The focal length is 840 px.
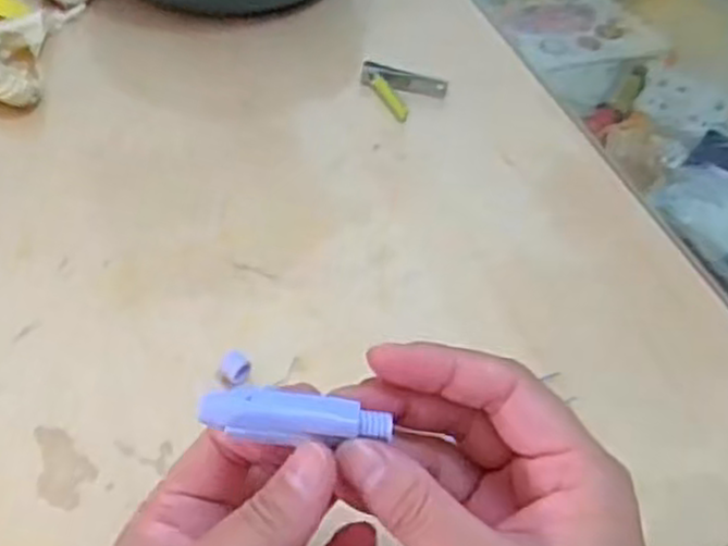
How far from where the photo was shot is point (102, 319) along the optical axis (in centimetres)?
39.4

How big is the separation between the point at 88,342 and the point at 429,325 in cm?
16.1

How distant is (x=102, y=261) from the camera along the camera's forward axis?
41.7cm

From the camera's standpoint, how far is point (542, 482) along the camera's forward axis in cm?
24.0

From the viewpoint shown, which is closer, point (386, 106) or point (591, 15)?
point (386, 106)

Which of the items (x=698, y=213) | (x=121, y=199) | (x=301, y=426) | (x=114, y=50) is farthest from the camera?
(x=698, y=213)

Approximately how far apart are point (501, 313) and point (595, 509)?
19.3 centimetres

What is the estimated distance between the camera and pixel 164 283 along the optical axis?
0.411m

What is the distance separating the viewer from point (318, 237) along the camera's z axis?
439 mm

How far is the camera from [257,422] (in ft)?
0.775

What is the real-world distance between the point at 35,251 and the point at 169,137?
11.4 centimetres

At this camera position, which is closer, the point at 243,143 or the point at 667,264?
the point at 667,264

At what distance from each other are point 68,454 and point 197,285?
104mm

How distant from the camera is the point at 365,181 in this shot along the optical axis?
0.472m

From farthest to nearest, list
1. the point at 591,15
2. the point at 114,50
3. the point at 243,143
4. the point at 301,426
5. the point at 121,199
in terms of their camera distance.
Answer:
the point at 591,15, the point at 114,50, the point at 243,143, the point at 121,199, the point at 301,426

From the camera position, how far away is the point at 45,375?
370 mm

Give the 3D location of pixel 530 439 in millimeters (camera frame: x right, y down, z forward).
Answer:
(48, 48, 243)

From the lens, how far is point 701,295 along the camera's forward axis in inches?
17.08

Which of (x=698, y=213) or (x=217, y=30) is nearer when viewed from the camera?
(x=217, y=30)

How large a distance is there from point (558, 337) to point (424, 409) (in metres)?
0.171

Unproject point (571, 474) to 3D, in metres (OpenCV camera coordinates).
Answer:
(0.058, 0.056, 0.236)

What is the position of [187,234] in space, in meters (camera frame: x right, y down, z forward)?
(-0.092, -0.020, 0.433)

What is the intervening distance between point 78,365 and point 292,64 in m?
0.263
